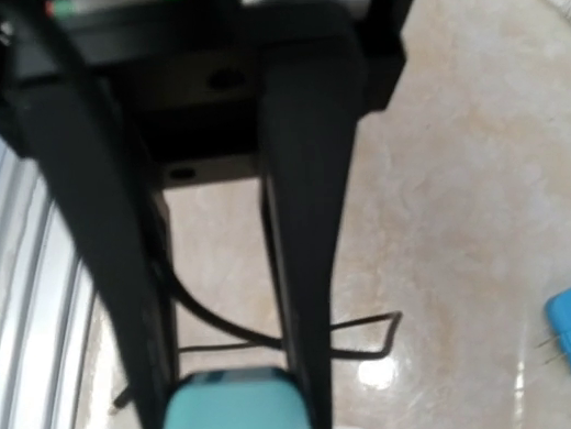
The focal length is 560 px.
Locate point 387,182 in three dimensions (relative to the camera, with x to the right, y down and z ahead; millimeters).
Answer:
(73, -23, 398)

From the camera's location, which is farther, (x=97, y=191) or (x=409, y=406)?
(x=409, y=406)

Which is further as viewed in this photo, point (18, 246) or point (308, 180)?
point (18, 246)

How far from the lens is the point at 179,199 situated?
0.385 meters

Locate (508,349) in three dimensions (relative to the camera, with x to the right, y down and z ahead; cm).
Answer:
(15.2, 9.1, 36.0)

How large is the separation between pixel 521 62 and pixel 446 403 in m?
0.284

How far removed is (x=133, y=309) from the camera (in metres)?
0.101

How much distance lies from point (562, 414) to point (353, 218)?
7.82 inches

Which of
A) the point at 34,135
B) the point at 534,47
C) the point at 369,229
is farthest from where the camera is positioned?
the point at 534,47

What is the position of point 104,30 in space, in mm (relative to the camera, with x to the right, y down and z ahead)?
(-34, -35, 101)

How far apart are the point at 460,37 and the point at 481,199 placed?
145 mm

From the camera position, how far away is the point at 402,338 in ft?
1.179

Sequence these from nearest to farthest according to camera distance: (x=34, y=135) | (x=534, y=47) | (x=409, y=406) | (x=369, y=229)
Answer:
(x=34, y=135), (x=409, y=406), (x=369, y=229), (x=534, y=47)

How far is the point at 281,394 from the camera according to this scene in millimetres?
99

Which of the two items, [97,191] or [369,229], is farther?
[369,229]

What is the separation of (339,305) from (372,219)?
0.065m

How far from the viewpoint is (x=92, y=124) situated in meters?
0.096

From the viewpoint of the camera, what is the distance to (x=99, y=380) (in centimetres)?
34.0

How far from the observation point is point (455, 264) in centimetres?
37.9

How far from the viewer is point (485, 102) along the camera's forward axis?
0.427 m

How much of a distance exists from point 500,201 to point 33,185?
1.113ft

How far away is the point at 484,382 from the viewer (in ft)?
1.154
